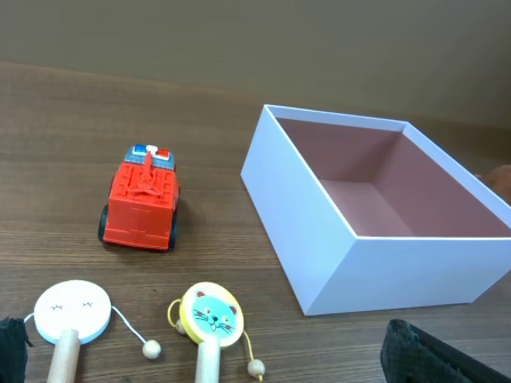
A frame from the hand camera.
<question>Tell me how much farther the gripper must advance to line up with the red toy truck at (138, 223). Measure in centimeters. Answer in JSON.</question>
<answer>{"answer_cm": 18}</answer>
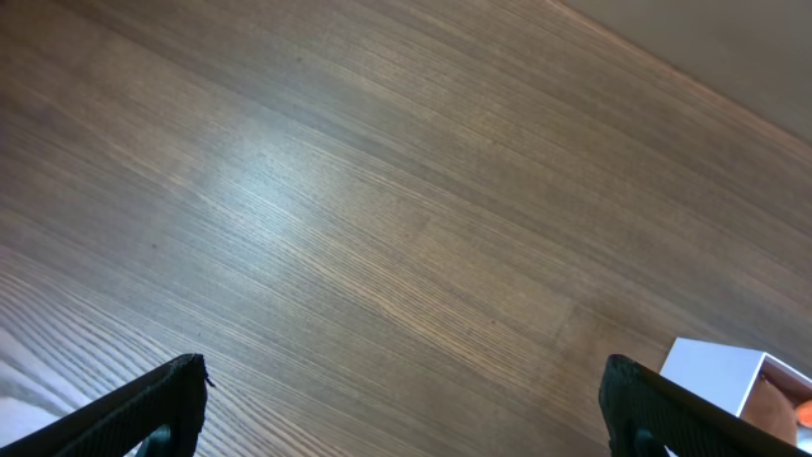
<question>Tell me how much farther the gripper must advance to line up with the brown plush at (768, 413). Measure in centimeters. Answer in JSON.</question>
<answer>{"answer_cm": 15}</answer>
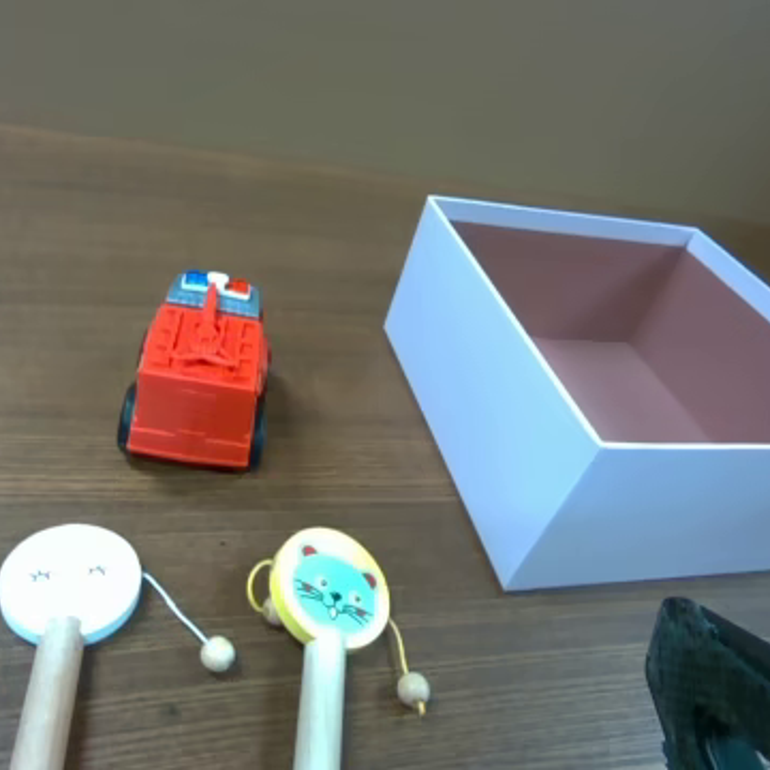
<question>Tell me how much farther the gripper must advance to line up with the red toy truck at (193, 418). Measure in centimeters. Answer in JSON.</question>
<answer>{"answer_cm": 18}</answer>
